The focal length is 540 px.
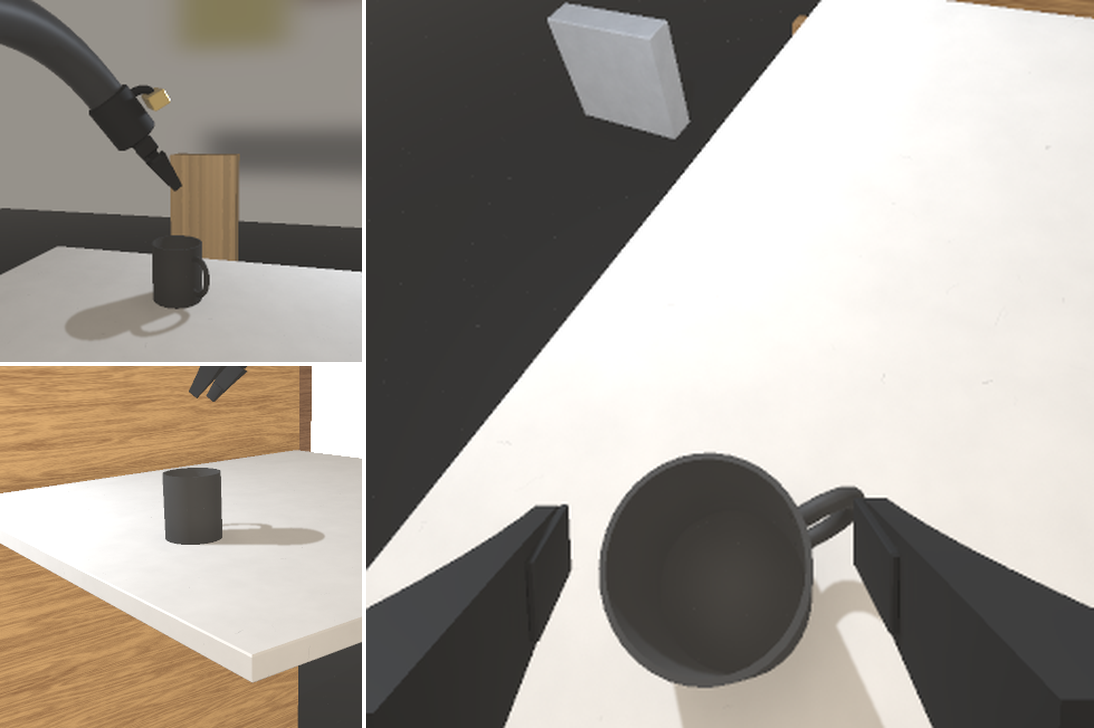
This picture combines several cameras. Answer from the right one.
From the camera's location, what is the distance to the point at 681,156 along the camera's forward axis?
189.0 cm

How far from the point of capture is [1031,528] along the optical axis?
320mm

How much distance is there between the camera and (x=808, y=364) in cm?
38.5

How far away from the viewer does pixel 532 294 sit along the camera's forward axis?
1.676 meters

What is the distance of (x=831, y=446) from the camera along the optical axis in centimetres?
35.5

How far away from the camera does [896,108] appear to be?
49.7cm

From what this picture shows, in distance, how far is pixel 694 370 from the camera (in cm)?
39.4

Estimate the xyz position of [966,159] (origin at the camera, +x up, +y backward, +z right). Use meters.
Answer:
(0.175, -0.457, 0.200)

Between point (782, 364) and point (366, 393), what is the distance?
1647 mm

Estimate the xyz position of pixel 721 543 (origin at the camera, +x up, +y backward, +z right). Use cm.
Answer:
(-10.8, -33.1, -0.6)

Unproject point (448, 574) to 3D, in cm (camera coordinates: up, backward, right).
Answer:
(-3.3, -8.4, -4.4)

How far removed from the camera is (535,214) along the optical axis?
1848mm

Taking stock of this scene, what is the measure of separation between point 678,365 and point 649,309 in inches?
2.34

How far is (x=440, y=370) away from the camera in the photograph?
158.2cm

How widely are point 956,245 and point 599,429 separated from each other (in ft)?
0.991
